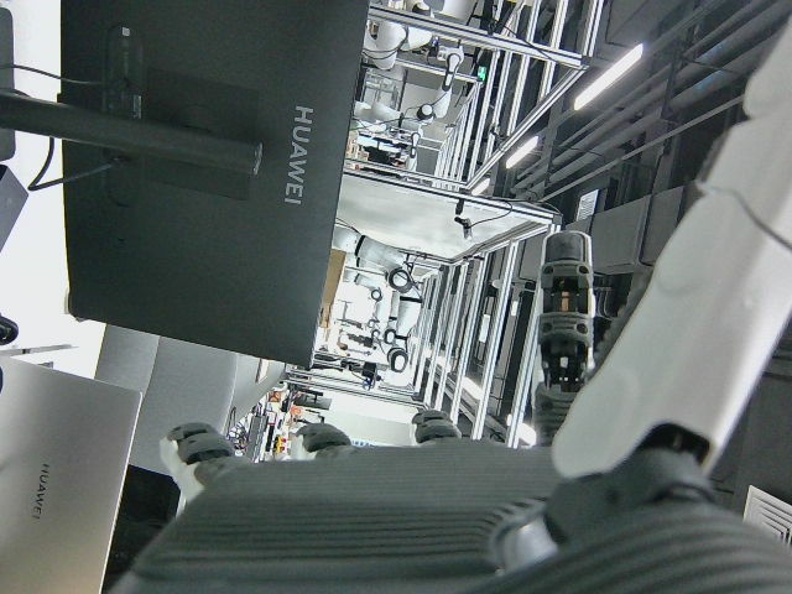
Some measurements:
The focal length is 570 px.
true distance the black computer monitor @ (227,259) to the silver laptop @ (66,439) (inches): 12.8
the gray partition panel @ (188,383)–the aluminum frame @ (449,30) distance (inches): 63.1
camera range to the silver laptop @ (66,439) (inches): 29.2
